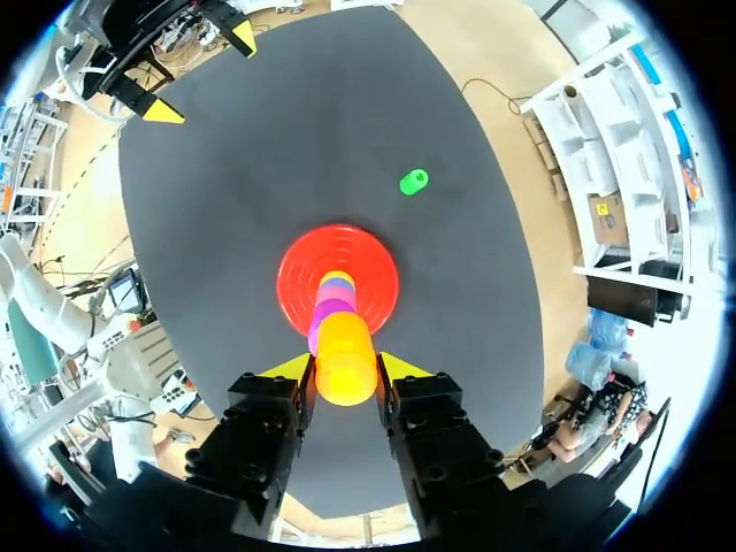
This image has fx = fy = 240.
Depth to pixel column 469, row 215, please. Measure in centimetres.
The depth is 34.6 cm.
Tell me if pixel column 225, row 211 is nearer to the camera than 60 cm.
Yes
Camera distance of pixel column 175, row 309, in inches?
Around 13.3 in.
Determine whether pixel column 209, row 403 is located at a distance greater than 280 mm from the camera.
Yes
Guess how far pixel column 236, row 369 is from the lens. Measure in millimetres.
353 mm or so.
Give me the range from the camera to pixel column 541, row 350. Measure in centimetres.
About 37.9 cm.
